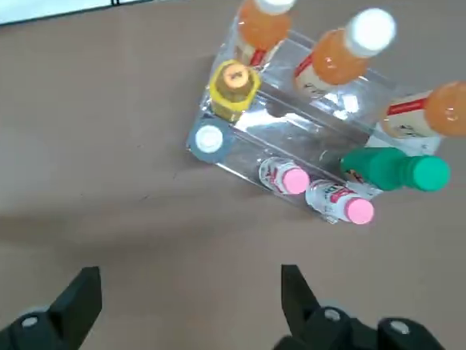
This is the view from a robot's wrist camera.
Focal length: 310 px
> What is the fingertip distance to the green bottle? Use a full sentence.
The green bottle sits 37.9cm from the gripper's fingertips.
